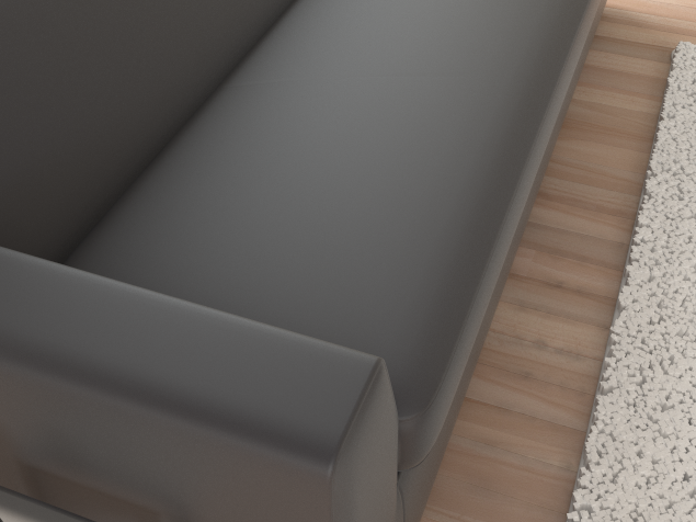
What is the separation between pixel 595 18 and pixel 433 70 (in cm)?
88

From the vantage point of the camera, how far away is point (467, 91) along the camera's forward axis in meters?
1.70

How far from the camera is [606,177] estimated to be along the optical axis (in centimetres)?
226

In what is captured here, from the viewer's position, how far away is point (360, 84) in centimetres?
171

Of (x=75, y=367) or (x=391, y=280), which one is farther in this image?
(x=391, y=280)

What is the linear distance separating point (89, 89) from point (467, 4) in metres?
0.83

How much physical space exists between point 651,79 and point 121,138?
1.61m

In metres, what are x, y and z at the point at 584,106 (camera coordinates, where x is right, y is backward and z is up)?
(0.61, -2.47, 0.40)

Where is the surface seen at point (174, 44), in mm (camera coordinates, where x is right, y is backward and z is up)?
(-294, -1608, 366)

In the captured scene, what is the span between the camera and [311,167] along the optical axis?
1.55 m

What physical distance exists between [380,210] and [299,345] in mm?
459

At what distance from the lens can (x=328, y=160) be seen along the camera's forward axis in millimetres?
1559

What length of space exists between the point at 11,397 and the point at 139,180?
1.70 ft

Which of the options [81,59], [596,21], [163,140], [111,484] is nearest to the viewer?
[111,484]

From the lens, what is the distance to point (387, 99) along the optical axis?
66.2 inches

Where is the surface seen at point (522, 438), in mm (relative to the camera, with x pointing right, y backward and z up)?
(309, -1755, -310)

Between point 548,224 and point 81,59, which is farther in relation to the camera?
point 548,224

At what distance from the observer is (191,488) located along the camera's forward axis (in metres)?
1.07

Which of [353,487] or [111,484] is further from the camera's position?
[111,484]

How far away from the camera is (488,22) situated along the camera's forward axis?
1867 millimetres

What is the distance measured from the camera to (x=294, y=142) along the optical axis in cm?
160

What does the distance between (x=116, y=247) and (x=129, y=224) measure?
5cm

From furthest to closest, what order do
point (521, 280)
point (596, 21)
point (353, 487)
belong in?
point (596, 21), point (521, 280), point (353, 487)
